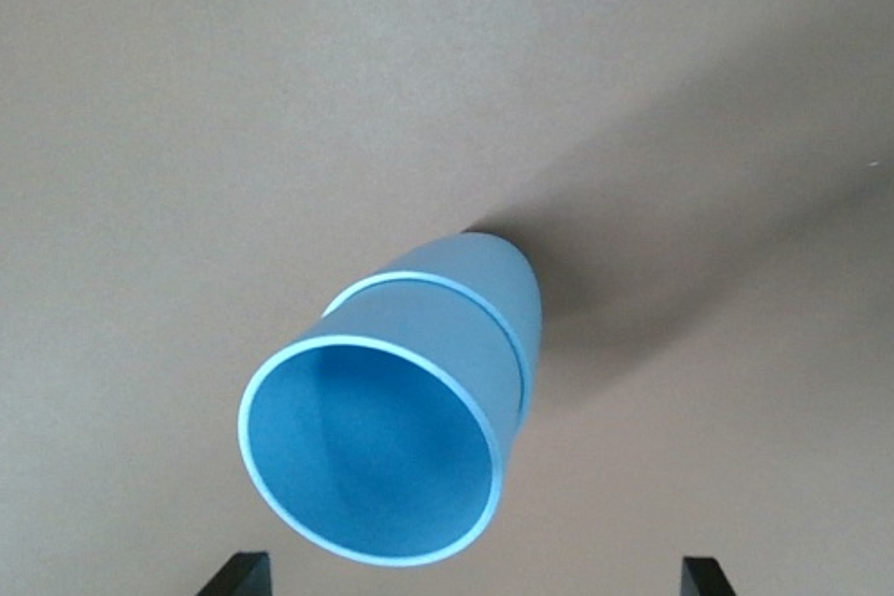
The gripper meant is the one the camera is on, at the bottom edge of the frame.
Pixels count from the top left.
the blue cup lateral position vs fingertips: left 4 cm
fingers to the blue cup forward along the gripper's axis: 9 cm
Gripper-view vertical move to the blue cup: up
